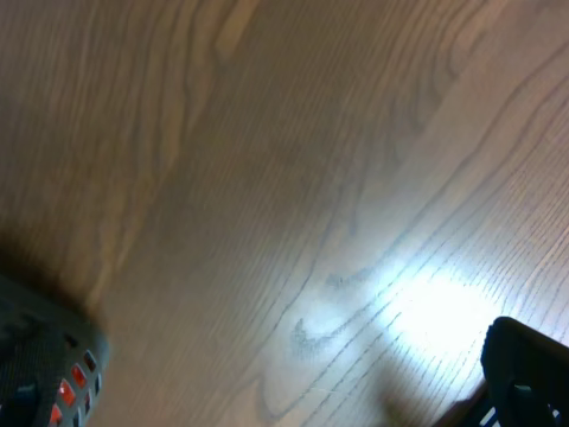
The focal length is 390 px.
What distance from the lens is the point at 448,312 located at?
38.3 cm

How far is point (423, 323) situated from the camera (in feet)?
1.267

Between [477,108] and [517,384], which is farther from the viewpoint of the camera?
[477,108]

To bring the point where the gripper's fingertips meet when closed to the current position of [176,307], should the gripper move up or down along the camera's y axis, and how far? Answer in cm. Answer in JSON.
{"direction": "down", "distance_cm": 6.0}

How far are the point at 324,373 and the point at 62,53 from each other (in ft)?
1.289

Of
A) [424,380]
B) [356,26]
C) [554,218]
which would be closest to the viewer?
[356,26]

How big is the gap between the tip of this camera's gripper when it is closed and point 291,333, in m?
0.307

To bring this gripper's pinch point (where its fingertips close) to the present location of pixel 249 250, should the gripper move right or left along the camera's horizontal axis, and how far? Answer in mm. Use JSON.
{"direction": "left", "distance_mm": 32}

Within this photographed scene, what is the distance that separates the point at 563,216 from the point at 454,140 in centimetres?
12.8

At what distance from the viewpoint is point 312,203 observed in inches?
14.13

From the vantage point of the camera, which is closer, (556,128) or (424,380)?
(556,128)

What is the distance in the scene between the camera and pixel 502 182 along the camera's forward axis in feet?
1.159

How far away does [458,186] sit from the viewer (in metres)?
0.354

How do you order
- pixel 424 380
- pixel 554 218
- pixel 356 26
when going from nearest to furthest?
pixel 356 26 < pixel 554 218 < pixel 424 380

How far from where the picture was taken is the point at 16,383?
7.4cm

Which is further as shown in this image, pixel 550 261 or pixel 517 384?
pixel 550 261

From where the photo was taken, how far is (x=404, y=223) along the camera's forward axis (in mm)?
362

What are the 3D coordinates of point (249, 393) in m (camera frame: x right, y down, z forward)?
(-0.037, 0.190, 0.406)

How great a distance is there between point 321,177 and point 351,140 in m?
0.042

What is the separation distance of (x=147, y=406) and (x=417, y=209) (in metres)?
0.349

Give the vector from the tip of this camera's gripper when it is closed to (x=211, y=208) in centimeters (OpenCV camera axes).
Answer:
(-6.6, -3.9, 26.6)

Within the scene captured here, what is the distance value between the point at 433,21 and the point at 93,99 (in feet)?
0.994

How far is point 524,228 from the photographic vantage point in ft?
1.192

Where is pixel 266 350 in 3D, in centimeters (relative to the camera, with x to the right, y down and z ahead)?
(-1.9, 14.0, 39.4)

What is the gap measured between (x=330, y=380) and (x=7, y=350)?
37.4cm

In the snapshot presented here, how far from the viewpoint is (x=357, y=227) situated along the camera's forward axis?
0.364 m

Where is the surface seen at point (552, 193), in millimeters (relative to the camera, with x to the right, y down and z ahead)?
(246, -18, 355)
